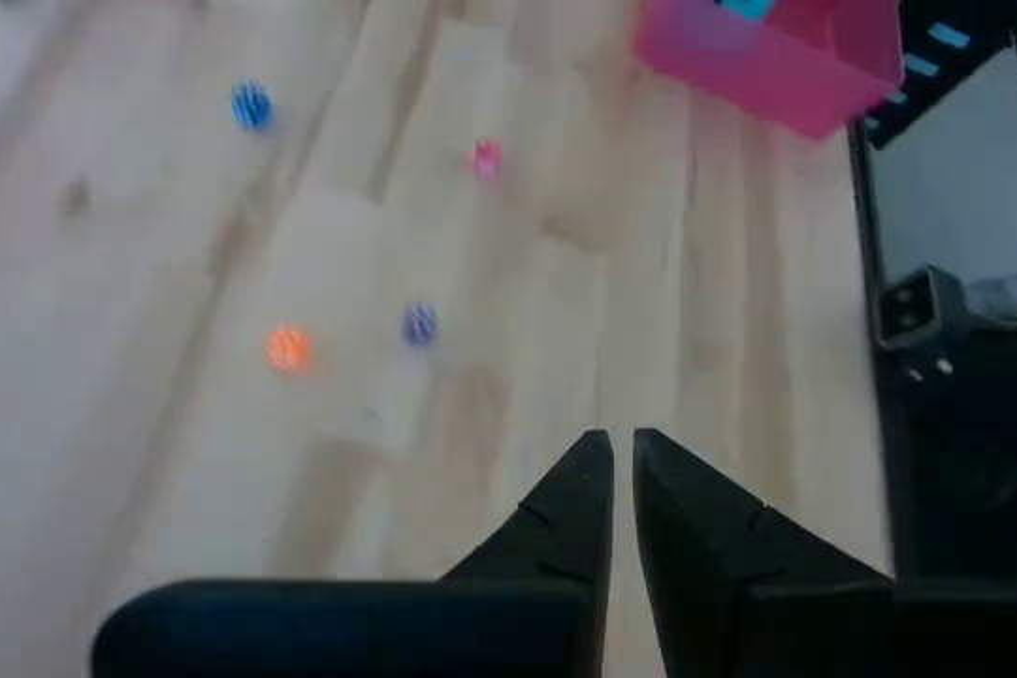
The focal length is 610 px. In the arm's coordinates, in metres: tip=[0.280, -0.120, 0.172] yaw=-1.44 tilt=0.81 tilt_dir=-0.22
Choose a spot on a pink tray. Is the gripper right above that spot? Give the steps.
Pink tray: pixel (808, 66)
Spot straight below the gripper: (450, 541)
Offset right in the picture ~ 0.208 m
Offset up in the picture ~ 0.306 m
Picture right, in the arm's axes = (cos(yaw), sin(yaw)) = (cos(-1.44), sin(-1.44)) = (0.130, -0.991)
Picture up, in the arm's axes = (-sin(yaw), cos(yaw)) = (0.991, 0.130)
Move = offset right * picture right + offset up * picture up = 0.208 * (0.130, -0.991) + 0.306 * (0.991, 0.130) = (0.330, -0.166) m
Target = tip + move = (0.280, -0.120) + (0.330, -0.166) = (0.610, -0.286) m
Length of the move = sqrt(0.330**2 + (-0.166)**2) = 0.369 m
Lined up (within 0.02 m)? 0.369 >= 0.02, so no
